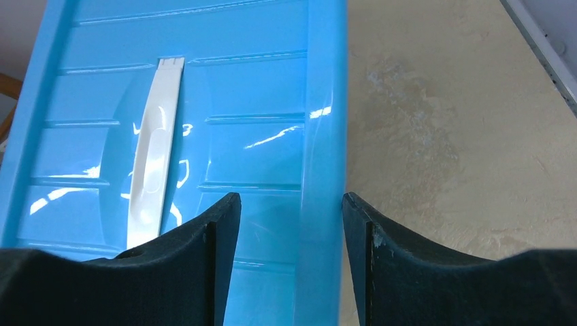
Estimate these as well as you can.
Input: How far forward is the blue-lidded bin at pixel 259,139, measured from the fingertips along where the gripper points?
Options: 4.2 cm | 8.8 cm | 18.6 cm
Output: 4.2 cm
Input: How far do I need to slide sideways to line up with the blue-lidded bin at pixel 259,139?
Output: 1.9 cm left.
